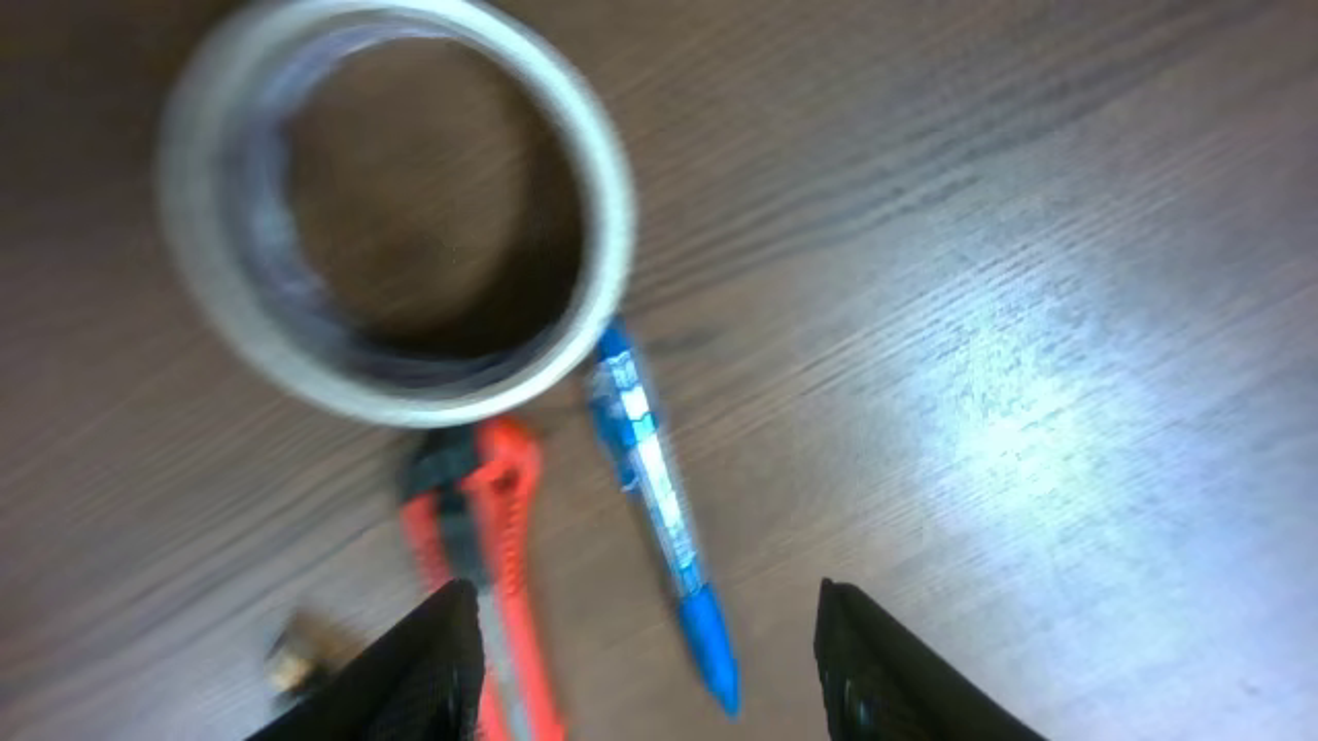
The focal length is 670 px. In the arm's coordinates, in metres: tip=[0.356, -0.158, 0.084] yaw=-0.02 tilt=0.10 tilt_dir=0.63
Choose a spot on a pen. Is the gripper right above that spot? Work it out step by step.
Pen: at (625, 412)
Where the gripper would land: (628, 382)
Gap right in the picture ≈ -0.002 m
Gap up in the picture ≈ -0.009 m
Picture right, in the arm's axes = (cos(yaw), sin(yaw)) = (cos(-0.02), sin(-0.02)) = (1.000, -0.020)
Picture up, in the arm's axes = (-sin(yaw), cos(yaw)) = (0.020, 1.000)
Move = gap right · picture right + gap up · picture up = -0.002 · (1.000, -0.020) + (-0.009) · (0.020, 1.000) = (-0.002, -0.009) m
Target = tip + move = (0.356, -0.158) + (-0.002, -0.009) = (0.354, -0.167) m
Distance to move = √((-0.002)² + (-0.009)²) = 0.009 m
Lined up (within 0.02 m)? 0.009 < 0.02, so yes
